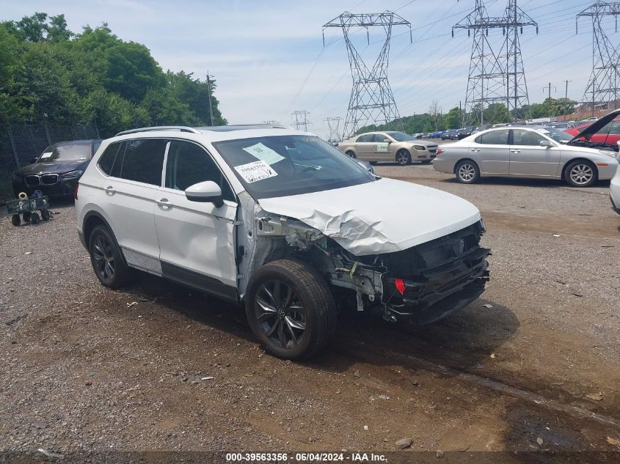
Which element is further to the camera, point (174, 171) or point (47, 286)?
point (47, 286)

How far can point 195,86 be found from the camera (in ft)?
261

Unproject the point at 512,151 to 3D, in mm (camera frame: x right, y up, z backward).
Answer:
(5376, 2143, -13734)

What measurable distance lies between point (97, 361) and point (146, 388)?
2.45ft

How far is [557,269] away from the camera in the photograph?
642 cm

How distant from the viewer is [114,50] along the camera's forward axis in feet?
143

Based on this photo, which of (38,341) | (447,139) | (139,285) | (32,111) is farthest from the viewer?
(447,139)

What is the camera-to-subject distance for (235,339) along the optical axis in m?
4.77

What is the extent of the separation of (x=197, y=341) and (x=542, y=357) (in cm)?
299

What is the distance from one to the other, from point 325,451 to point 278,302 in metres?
1.37

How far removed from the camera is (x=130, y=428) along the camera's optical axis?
3.42m

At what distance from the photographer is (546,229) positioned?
340 inches

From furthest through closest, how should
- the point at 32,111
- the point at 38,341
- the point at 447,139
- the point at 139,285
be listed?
the point at 447,139, the point at 32,111, the point at 139,285, the point at 38,341

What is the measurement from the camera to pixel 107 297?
603cm

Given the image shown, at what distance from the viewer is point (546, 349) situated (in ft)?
14.4

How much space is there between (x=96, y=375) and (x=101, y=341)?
0.71 meters

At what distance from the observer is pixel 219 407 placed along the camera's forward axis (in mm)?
3641

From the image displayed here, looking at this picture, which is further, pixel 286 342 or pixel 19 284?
pixel 19 284

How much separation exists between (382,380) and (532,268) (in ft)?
11.4

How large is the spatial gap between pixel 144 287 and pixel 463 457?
4449 millimetres

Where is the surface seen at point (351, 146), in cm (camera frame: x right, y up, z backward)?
(180, 373, -2269)

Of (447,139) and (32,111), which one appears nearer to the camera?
(32,111)

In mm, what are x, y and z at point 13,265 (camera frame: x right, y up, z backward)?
(-4389, -500, -7660)
